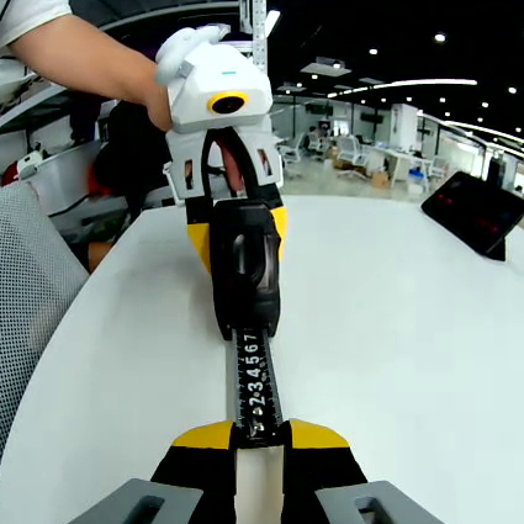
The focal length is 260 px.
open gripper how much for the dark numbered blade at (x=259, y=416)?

0.9 inches

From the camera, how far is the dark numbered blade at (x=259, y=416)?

4.5 inches

